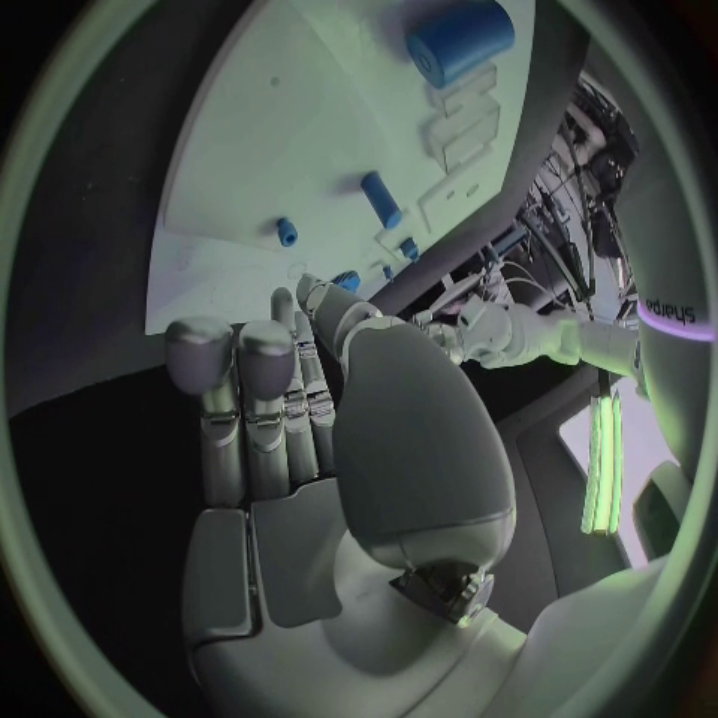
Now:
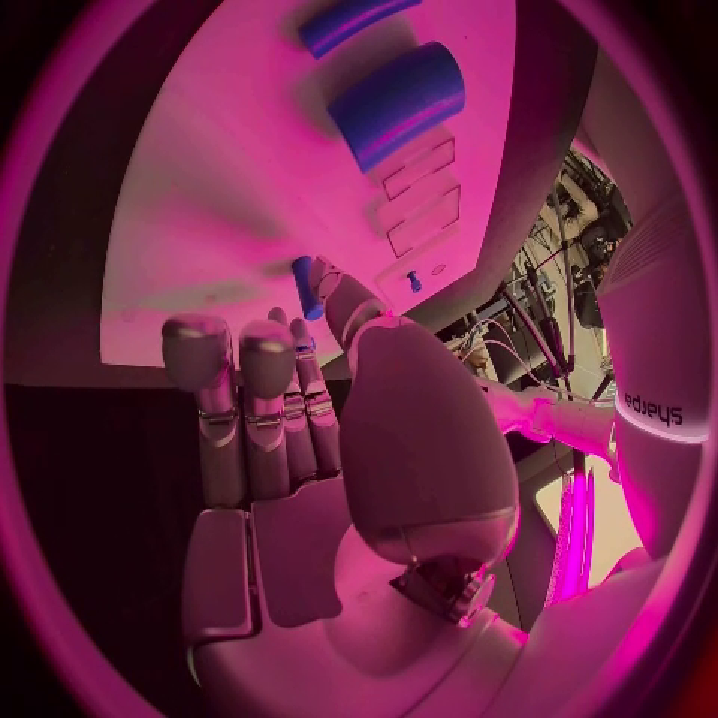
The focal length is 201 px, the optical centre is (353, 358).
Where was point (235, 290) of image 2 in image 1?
[300, 213]
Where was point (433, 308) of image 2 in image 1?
[461, 236]
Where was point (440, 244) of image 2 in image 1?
[476, 164]
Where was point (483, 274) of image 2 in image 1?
[506, 199]
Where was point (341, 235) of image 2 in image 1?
[400, 153]
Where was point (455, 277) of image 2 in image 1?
[483, 200]
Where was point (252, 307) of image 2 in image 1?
[312, 233]
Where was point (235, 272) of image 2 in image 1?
[305, 190]
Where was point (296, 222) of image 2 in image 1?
[367, 136]
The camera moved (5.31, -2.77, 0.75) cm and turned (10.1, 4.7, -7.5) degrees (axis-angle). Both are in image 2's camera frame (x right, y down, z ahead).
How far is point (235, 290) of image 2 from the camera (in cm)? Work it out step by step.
Match in image 1: (300, 213)
Lens distortion: too large to triangulate
Estimated depth: about 14.4 cm
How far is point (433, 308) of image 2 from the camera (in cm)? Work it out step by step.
Match in image 1: (461, 236)
Lens distortion: too large to triangulate
Estimated depth: about 42.5 cm
